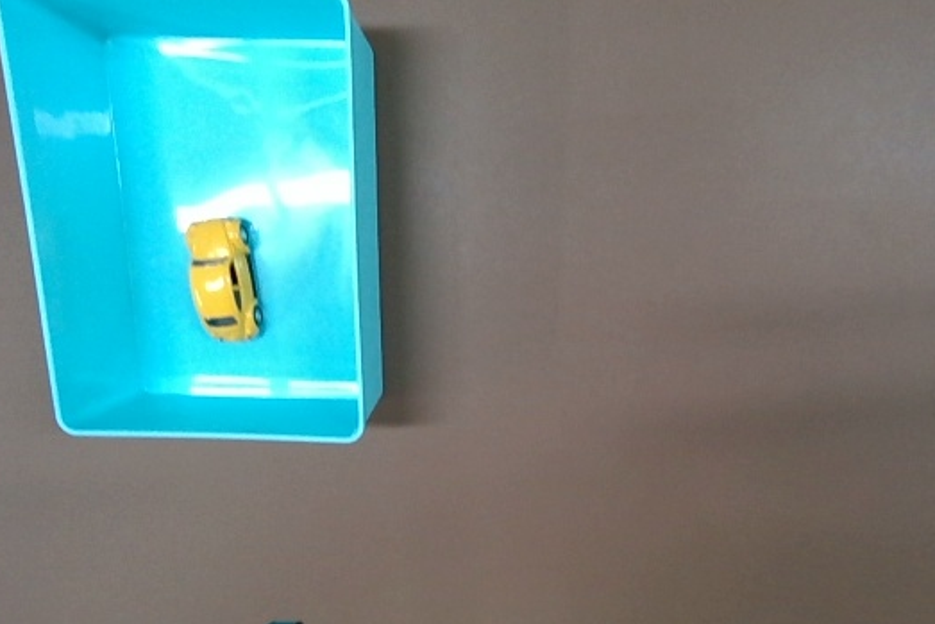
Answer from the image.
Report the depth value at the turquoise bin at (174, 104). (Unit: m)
0.579 m
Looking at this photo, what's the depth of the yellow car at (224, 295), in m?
0.576 m
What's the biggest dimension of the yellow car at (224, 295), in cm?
10.1 cm
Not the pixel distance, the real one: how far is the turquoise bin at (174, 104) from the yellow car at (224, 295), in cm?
16.8 cm
